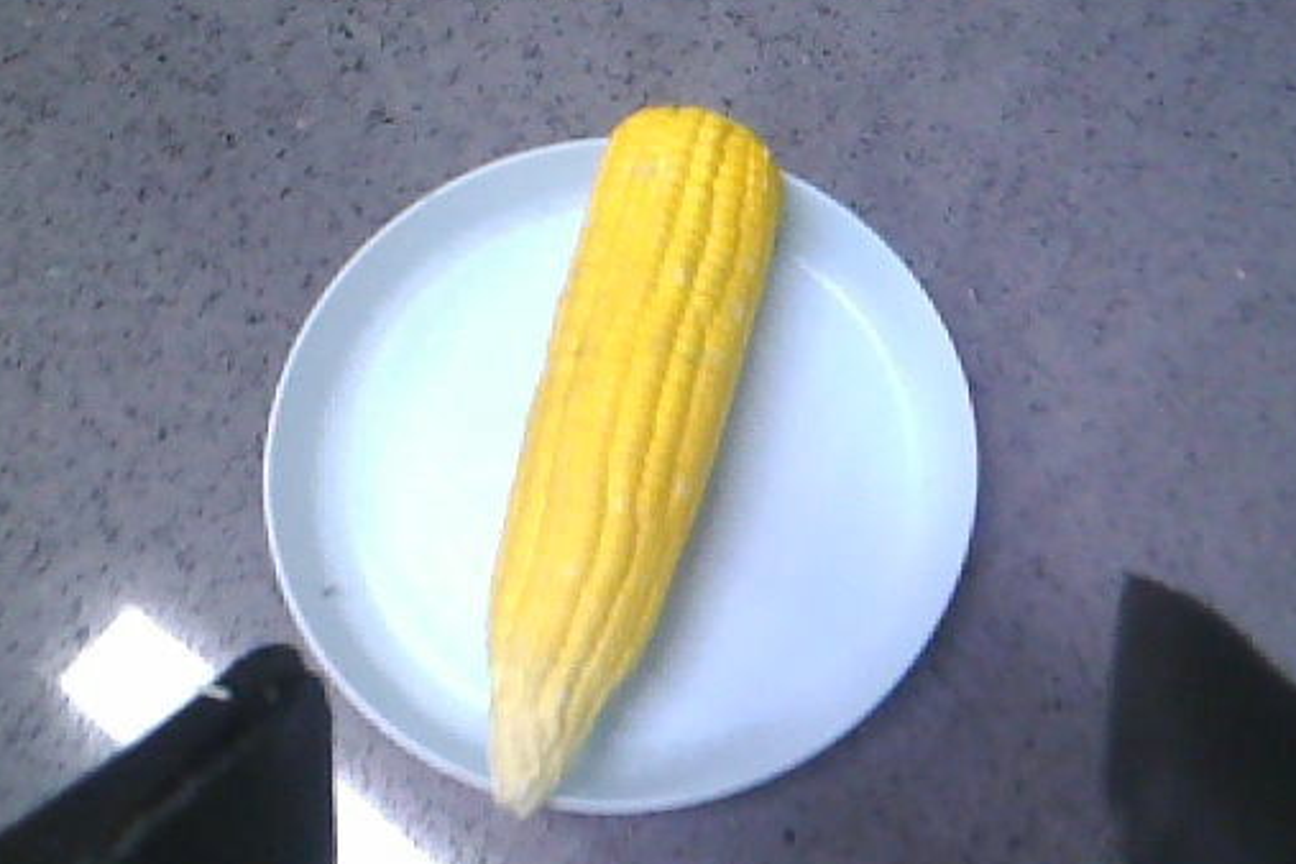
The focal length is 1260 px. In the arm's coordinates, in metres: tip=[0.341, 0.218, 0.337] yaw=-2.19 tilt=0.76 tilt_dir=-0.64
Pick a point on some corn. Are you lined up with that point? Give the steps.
Corn: at (665, 285)
Where the gripper would land if it went straight down: (721, 847)
Error right in the picture ≈ -0.013 m
Error up in the picture ≈ 0.126 m
Picture right, in the arm's axes = (cos(yaw), sin(yaw)) = (cos(-2.19), sin(-2.19)) = (-0.580, -0.814)
Picture up, in the arm's axes = (-sin(yaw), cos(yaw)) = (0.814, -0.580)
Move = error right × picture right + error up × picture up = -0.013 × (-0.580, -0.814) + 0.126 × (0.814, -0.580) = (0.110, -0.062) m
New position = tip + move = (0.341, 0.218) + (0.110, -0.062) = (0.451, 0.156) m
Distance to move = √(0.110² + (-0.062)²) = 0.126 m
Lined up (within 0.02 m)? 0.126 ≥ 0.02, so no
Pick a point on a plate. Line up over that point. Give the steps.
Plate: at (824, 558)
Where the gripper would land if it went straight down: (721, 847)
Error right in the picture ≈ 0.028 m
Error up in the picture ≈ 0.071 m
Picture right, in the arm's axes = (cos(yaw), sin(yaw)) = (cos(-2.19), sin(-2.19)) = (-0.580, -0.814)
Picture up, in the arm's axes = (-sin(yaw), cos(yaw)) = (0.814, -0.580)
Move = error right × picture right + error up × picture up = 0.028 × (-0.580, -0.814) + 0.071 × (0.814, -0.580) = (0.042, -0.064) m
New position = tip + move = (0.341, 0.218) + (0.042, -0.064) = (0.383, 0.154) m
Distance to move = √(0.042² + (-0.064)²) = 0.077 m
Lined up before moving (within 0.02 m)? 0.077 ≥ 0.02, so no
